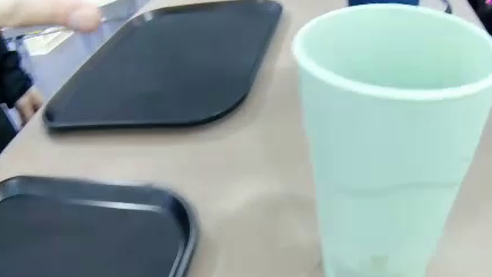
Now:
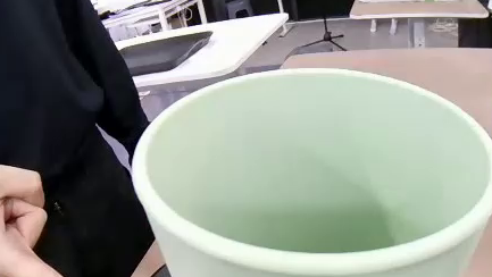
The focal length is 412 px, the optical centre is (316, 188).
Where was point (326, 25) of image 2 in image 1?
out of view
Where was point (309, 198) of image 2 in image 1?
out of view
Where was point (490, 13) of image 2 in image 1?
out of view
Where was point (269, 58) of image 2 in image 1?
out of view
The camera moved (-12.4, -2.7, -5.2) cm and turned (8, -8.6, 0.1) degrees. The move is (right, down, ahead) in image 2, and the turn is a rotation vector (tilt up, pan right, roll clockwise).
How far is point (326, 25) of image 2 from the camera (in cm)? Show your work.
In image 1: out of view, so can't triangulate
Estimated depth ≈ 432.1 cm
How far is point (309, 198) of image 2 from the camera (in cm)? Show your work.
In image 1: out of view, so can't triangulate
Estimated depth ≈ 13.7 cm
